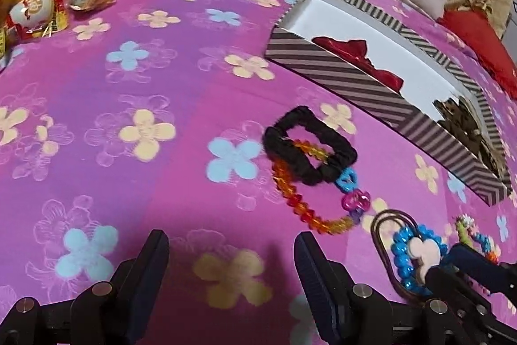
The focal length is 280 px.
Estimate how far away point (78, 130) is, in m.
0.170
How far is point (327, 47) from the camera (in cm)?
25.1
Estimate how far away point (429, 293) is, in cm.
14.5
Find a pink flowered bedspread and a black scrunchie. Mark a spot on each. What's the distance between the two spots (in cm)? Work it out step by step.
Pink flowered bedspread: at (126, 125), depth ~ 18.0 cm
Black scrunchie: at (277, 143), depth ~ 17.8 cm
Offset across the image ~ 10.4 cm
Depth offset = 18.0 - 17.8 = 0.2 cm
Total distance = sqrt(offset across the image**2 + depth offset**2) = sqrt(10.4**2 + 0.2**2) = 10.4 cm
